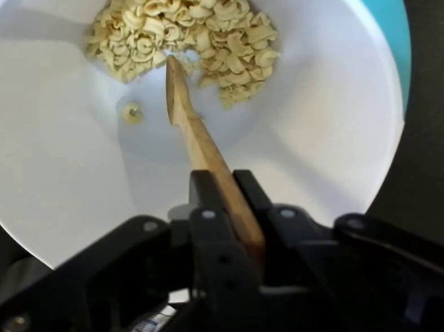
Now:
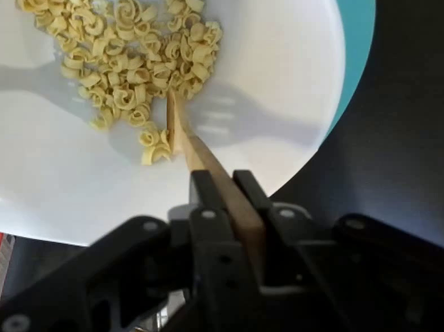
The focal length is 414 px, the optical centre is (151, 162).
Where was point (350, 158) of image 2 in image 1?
hidden
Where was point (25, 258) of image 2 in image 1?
out of view
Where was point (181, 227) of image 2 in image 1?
on the gripper
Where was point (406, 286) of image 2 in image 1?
on the gripper
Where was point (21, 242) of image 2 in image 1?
out of view
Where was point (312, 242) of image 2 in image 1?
on the gripper
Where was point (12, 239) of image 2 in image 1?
out of view
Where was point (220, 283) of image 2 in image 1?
on the gripper
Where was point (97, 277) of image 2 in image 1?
on the gripper
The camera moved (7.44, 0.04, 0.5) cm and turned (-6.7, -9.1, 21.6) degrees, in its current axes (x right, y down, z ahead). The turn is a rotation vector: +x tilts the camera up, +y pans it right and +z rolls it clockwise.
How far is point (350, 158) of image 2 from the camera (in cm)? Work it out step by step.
In image 1: hidden, so can't triangulate
Depth ≈ 53.3 cm
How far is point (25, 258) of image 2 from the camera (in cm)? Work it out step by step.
In image 1: out of view, so can't triangulate
Depth ≈ 65.8 cm
